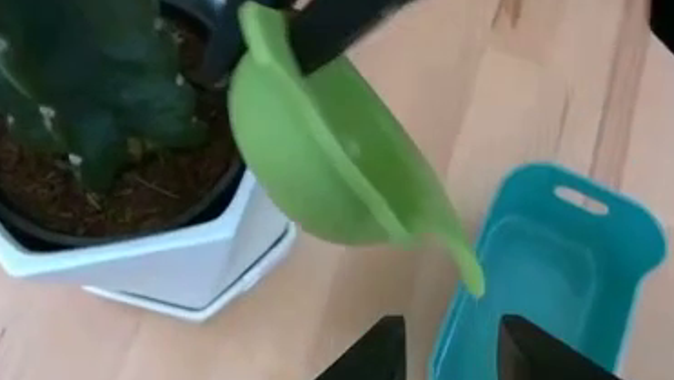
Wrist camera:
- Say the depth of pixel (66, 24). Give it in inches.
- About 6.9 in.
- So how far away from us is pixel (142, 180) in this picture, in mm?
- About 244 mm.
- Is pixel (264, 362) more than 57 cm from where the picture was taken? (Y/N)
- N
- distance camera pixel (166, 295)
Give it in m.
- The camera is 0.297 m from pixel (166, 295).
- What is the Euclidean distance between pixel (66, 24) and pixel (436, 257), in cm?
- Close to 25.1 cm.
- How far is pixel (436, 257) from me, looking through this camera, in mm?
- It's about 366 mm away.
